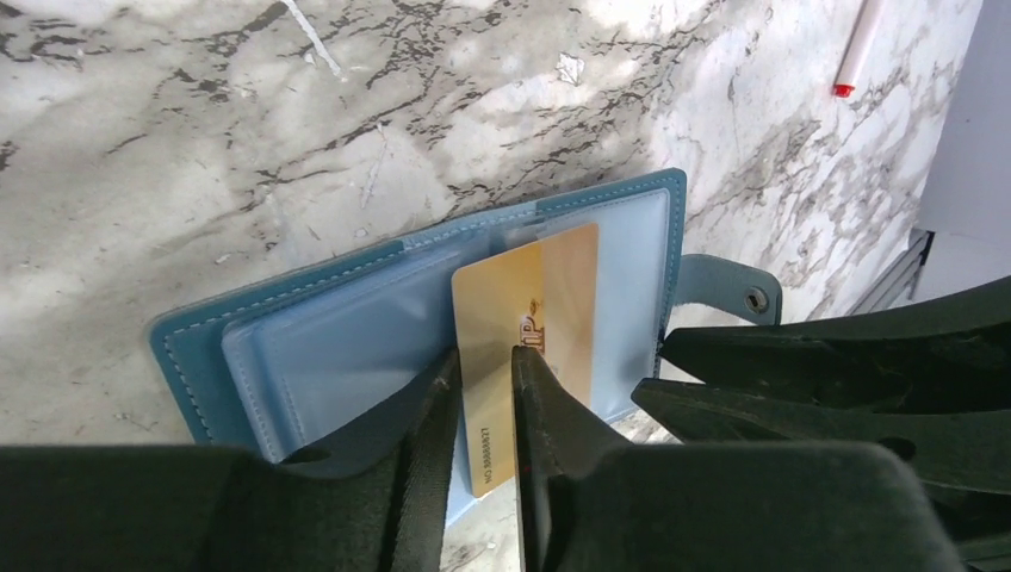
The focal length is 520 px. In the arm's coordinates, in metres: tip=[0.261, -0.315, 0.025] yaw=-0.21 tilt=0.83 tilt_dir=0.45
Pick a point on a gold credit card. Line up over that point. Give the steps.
Gold credit card: at (525, 292)
Where the gripper would land: (484, 356)
Gap right in the picture ≈ 0.013 m
Gap up in the picture ≈ 0.018 m
Picture right, in the arm's axes = (cos(yaw), sin(yaw)) = (cos(-0.21), sin(-0.21)) = (0.978, -0.208)
Picture up, in the arm's axes = (-sin(yaw), cos(yaw)) = (0.208, 0.978)
Move = gap right · picture right + gap up · picture up = 0.013 · (0.978, -0.208) + 0.018 · (0.208, 0.978) = (0.016, 0.015) m
Goal = tip + move = (0.261, -0.315) + (0.016, 0.015) = (0.277, -0.300) m
Length of the move = √(0.016² + 0.015²) = 0.022 m
Already lined up (within 0.02 m)? 0.022 ≥ 0.02, so no
